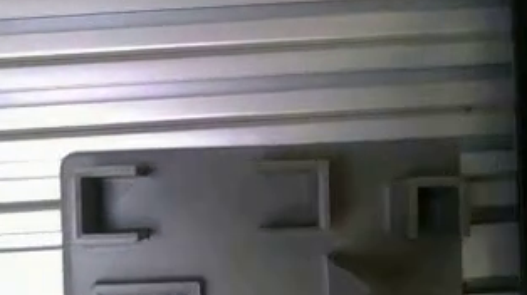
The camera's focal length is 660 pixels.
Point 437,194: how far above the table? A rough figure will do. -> 3 cm
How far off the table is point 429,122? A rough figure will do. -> 0 cm
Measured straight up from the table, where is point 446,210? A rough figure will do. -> 3 cm
